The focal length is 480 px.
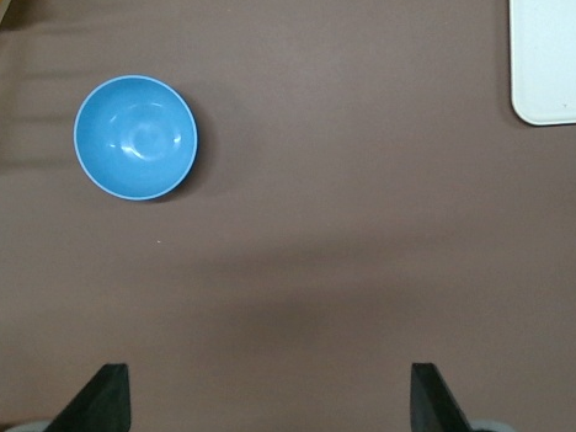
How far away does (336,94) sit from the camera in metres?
0.548

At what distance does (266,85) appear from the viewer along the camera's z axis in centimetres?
55.0

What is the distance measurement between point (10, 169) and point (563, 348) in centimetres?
70.7

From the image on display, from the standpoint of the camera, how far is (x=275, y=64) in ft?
1.790

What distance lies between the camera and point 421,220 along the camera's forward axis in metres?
0.565

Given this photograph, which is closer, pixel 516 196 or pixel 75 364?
pixel 516 196

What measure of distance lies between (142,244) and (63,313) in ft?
0.437

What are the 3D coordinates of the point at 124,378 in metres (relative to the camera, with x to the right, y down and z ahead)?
(-0.053, 0.052, 0.157)

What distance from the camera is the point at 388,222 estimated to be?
22.33 inches

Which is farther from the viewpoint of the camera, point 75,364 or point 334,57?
point 75,364

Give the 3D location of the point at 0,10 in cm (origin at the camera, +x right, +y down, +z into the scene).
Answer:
(-32.9, -23.5, 54.0)

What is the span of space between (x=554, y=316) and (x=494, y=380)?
10.8 centimetres

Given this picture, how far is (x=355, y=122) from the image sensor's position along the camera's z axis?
21.73 inches

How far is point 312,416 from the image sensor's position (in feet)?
1.985

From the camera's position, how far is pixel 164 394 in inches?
23.96

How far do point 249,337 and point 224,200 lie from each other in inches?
6.78

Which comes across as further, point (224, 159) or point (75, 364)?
point (75, 364)

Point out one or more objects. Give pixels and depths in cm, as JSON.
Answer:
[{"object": "blue bowl", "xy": [136, 137], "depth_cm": 55.2}]
